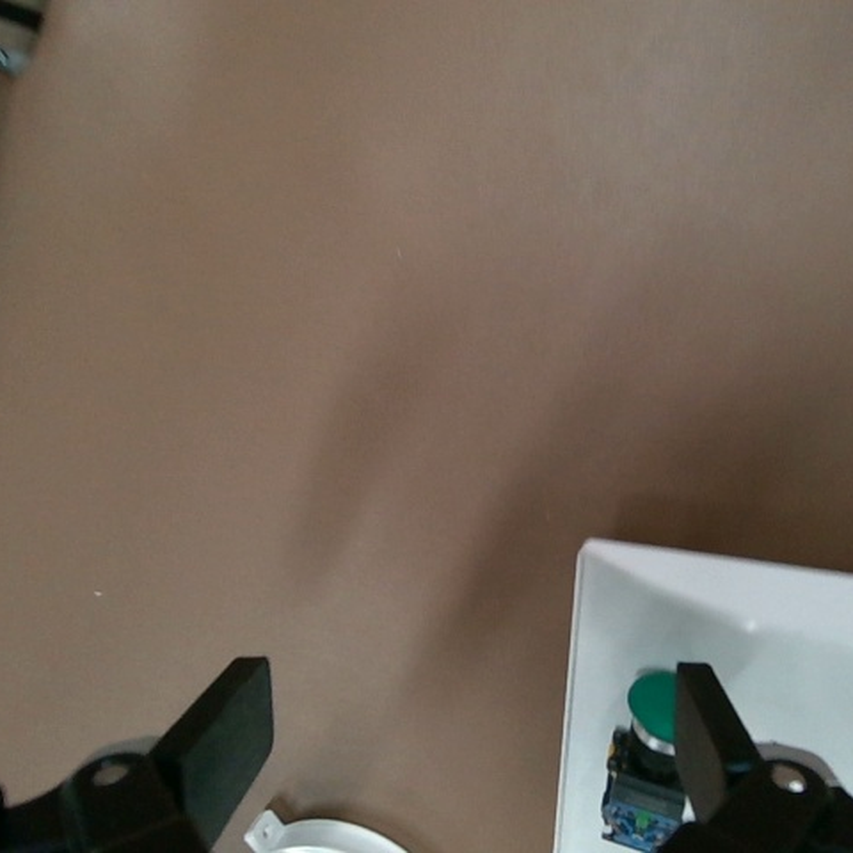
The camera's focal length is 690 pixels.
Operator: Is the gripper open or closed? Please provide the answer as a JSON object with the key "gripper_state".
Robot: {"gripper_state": "open"}
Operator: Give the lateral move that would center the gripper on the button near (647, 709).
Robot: 6.6cm right
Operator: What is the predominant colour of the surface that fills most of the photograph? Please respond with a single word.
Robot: Brown
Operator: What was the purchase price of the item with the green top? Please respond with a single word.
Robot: Indeterminable
